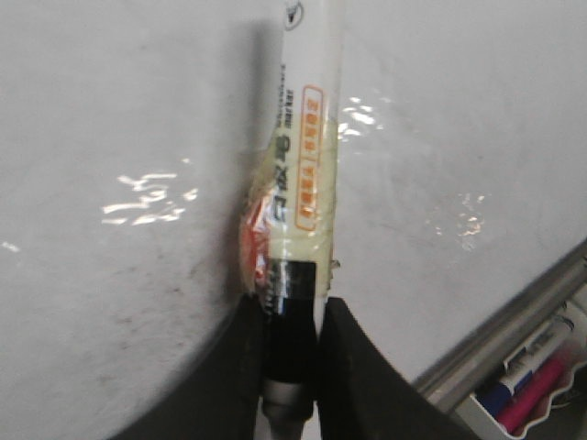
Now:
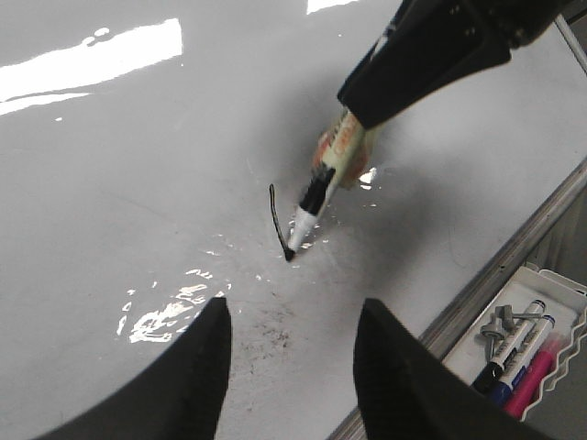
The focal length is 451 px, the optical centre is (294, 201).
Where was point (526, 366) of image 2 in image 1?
[534, 371]
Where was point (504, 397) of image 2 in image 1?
[503, 403]
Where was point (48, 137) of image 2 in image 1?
out of view
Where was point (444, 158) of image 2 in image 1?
[564, 86]
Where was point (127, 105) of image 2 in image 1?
out of view
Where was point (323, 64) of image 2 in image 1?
out of view
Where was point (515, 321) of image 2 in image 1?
hidden
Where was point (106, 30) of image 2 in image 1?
out of view
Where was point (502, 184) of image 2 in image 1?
out of view
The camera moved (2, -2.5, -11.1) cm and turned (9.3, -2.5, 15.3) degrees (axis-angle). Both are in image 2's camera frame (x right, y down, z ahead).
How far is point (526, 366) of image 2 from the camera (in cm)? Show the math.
In image 1: (534, 371)
Lens distortion: small
With the camera's turn undone = (534, 371) rotated by (-9.3, 2.5, -15.3) degrees = (628, 384)
Disparity in x = 628 − 526 = 102 px
Pixels from centre = 628 − 294 = 334 px
Depth = (focal length × move right − pixels from centre × move ahead) / disparity = (451 × 2 − 334 × (-11.1)) / 102 = (902 − (-3707.4)) / 102 = 4609.4 / 102 = 45.2 cm
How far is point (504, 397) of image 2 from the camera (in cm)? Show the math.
In image 1: (503, 403)
Lens distortion: small
With the camera's turn undone = (503, 403) rotated by (-9.3, 2.5, -15.3) degrees = (608, 429)
Disparity in x = 608 − 504 = 104 px
Pixels from centre = 608 − 294 = 314 px
Depth = (focal length × move right − pixels from centre × move ahead) / disparity = (451 × 2 − 314 × (-11.1)) / 104 = (902 − (-3485.4)) / 104 = 4387.4 / 104 = 42.2 cm
